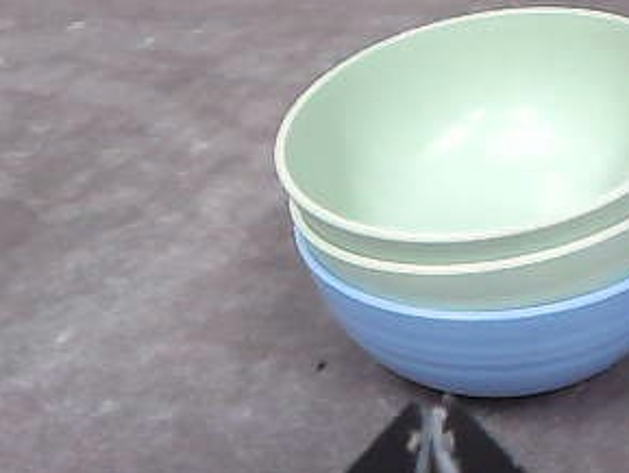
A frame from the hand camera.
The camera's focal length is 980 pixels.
How far is the stacked bowls at <492, 210> from me, looking through this camera?
approximately 14.8 in

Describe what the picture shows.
Two pale green bowls are stacked in a blue bowl on a mottled greyish-brown surface, with dark gripper tips at the bottom edge.

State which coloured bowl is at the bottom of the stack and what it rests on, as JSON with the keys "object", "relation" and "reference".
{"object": "blue bowl", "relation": "on", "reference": "greyish-brown surface"}

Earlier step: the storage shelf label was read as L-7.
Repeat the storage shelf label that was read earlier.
The storage shelf label was L-7.

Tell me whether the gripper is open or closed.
The gripper looks closed, with its fingertips together.

I want to know how far the spot at pixel <499, 49> is from the camera.
approximately 14.3 in

